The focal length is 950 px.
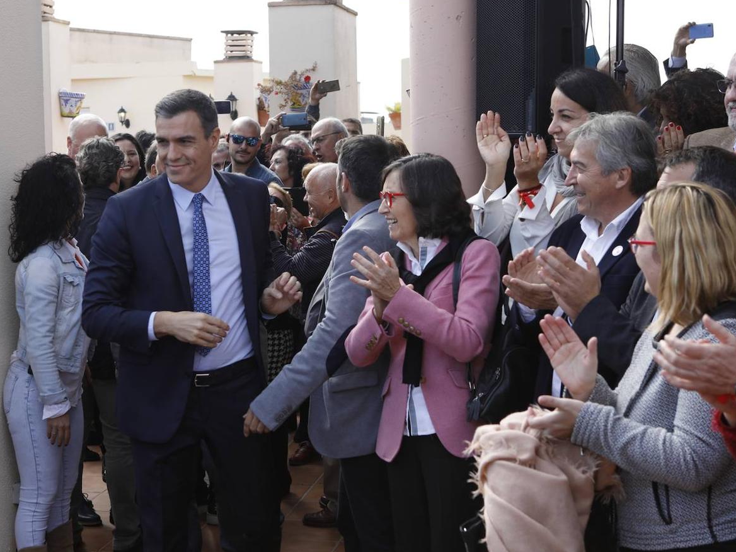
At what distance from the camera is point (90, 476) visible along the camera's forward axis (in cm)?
562

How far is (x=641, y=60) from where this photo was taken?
177 inches

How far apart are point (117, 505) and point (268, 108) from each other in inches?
403

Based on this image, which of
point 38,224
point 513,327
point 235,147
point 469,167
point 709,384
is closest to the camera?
point 709,384

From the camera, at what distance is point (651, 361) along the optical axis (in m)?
2.20

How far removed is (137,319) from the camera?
10.5 ft

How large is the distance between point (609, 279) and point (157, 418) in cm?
159

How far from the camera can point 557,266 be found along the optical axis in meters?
2.51

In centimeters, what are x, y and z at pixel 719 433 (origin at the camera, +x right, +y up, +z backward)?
(75, -34, -203)

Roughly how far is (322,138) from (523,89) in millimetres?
2489

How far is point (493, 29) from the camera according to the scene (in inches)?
165

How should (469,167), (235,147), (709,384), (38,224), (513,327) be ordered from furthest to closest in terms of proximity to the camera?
(235,147) > (469,167) > (38,224) > (513,327) > (709,384)

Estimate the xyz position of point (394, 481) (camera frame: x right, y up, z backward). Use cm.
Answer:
(9, -67, -310)

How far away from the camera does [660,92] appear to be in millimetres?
4036

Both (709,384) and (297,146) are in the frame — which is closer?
(709,384)

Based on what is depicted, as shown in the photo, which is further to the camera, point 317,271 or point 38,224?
point 317,271

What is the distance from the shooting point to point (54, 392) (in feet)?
11.7

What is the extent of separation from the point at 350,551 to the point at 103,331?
1.24m

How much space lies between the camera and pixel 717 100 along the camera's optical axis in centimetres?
403

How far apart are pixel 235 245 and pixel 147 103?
2227 centimetres

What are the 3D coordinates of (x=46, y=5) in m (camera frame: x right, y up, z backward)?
(-6.40, 5.37, -18.82)

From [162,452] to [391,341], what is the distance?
893 millimetres

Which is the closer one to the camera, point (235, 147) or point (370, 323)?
point (370, 323)
